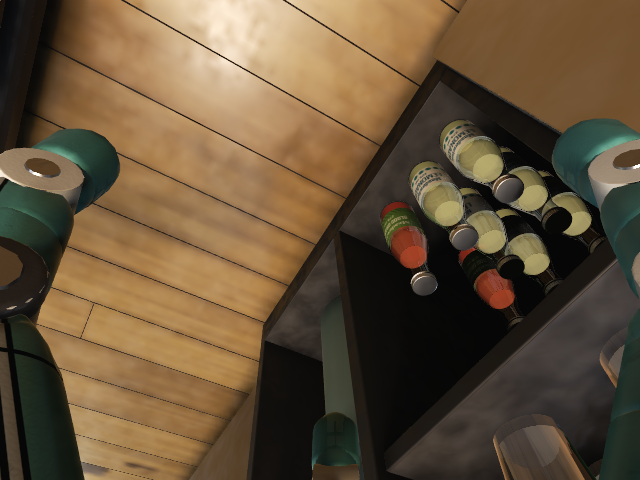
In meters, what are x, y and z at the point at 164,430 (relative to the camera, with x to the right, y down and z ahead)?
(-0.383, 0.470, 1.061)

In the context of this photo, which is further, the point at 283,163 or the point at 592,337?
the point at 283,163

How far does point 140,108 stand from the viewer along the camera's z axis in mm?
658

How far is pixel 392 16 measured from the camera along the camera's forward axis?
606 mm

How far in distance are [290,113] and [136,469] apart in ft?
3.382

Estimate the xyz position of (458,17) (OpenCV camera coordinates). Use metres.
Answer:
(0.174, -0.280, 0.542)

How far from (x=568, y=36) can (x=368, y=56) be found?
1.146 feet

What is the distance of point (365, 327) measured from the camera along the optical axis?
526 mm

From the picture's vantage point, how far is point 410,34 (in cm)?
61.9

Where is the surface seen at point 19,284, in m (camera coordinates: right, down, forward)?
(-0.047, 0.007, 0.067)

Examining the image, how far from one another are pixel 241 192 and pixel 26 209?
66.6cm

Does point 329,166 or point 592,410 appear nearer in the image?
point 592,410

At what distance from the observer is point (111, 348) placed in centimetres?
91.7

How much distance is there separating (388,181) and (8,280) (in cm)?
63.3

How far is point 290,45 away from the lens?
2.035 ft

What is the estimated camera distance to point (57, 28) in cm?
59.8

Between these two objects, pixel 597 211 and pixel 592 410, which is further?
pixel 597 211

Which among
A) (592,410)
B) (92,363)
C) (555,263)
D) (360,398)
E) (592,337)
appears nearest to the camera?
(592,337)

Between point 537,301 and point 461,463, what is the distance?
537 mm

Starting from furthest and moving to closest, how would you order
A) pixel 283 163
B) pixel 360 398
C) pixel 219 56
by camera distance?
pixel 283 163, pixel 219 56, pixel 360 398

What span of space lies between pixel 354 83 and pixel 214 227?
0.344m

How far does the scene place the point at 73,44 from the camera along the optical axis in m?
0.609

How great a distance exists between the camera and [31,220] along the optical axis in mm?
79
